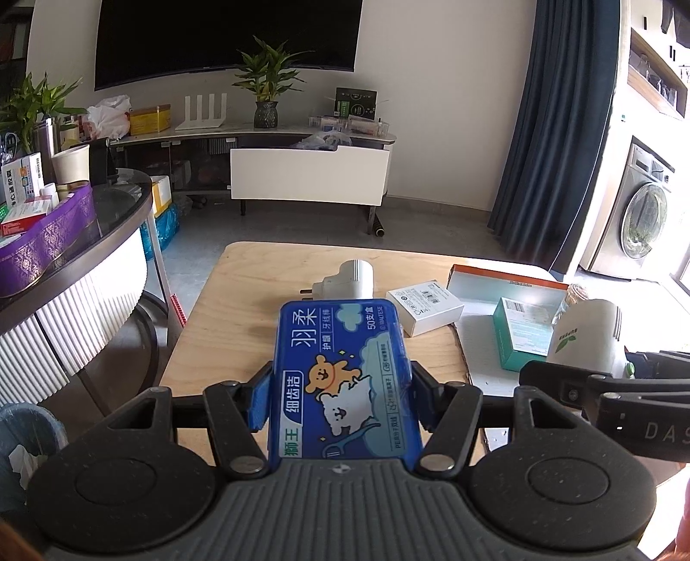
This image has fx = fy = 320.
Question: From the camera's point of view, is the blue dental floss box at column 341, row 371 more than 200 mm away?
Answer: no

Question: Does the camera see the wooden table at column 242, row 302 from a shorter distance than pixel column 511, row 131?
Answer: yes

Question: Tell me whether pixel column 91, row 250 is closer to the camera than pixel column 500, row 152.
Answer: yes

